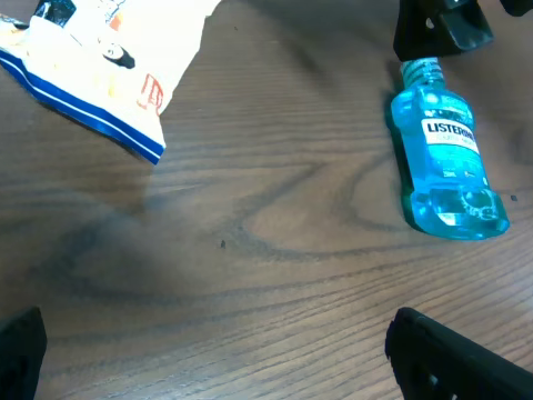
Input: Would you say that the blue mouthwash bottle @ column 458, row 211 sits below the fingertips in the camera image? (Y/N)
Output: N
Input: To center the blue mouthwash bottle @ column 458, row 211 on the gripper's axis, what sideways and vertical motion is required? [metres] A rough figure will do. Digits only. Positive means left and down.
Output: [-0.18, 0.05]
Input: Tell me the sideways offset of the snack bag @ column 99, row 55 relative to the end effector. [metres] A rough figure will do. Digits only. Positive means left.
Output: 0.07
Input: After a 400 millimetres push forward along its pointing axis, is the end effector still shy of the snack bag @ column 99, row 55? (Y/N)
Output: N
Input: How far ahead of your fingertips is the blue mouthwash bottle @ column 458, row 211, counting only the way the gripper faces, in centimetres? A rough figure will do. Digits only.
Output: 17
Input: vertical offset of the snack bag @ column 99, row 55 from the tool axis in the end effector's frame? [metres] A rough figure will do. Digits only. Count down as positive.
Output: -0.06
